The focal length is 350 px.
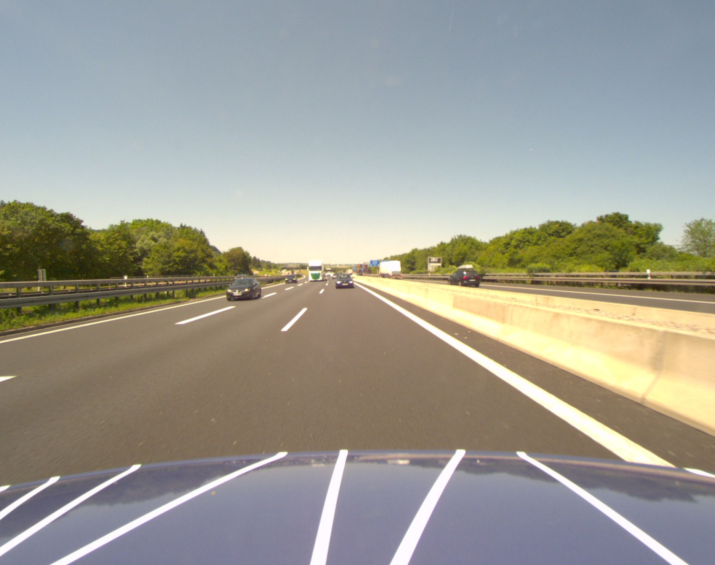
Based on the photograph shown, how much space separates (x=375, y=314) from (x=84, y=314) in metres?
12.1

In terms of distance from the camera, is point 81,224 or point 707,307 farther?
point 81,224

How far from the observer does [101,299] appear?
1544cm

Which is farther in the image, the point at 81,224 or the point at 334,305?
the point at 81,224

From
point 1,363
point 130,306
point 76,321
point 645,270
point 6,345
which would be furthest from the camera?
point 645,270

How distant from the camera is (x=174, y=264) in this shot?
67.2m

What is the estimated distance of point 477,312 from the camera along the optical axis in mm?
8812

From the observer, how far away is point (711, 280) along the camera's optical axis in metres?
19.9

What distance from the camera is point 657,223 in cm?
6150

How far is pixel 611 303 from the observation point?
53.4ft

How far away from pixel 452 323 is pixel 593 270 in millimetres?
23882

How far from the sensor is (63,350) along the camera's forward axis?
26.8ft

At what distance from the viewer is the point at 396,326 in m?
10.4

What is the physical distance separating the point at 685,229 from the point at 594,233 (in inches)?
601

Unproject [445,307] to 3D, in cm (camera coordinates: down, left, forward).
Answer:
(81, -284, 1144)

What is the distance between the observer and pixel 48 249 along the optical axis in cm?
3998

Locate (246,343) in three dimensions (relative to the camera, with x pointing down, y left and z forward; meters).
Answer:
(1.50, 2.75, 8.41)

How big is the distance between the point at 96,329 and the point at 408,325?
10.7 metres

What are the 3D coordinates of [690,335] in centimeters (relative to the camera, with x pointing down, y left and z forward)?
(86, -538, 587)

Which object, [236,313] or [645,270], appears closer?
[236,313]

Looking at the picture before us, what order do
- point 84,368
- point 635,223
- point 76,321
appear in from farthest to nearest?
point 635,223 → point 76,321 → point 84,368

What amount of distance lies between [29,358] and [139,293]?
12.2 meters

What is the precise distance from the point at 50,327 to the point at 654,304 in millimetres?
23720
